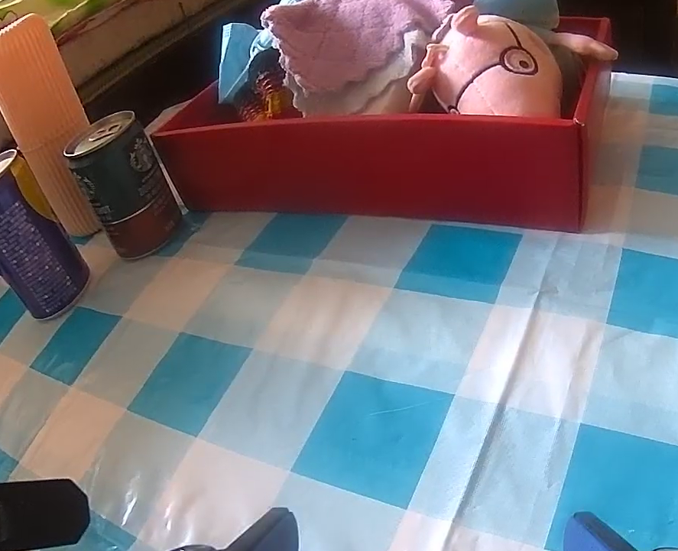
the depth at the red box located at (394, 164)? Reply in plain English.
Estimated at 31.7 cm.
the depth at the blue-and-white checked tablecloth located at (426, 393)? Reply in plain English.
Estimated at 24.3 cm.
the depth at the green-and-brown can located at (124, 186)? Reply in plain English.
Estimated at 35.8 cm.
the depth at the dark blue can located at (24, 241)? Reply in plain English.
Estimated at 33.4 cm.
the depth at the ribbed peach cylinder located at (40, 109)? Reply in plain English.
Estimated at 37.2 cm.
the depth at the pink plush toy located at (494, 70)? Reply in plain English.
Estimated at 28.1 cm.
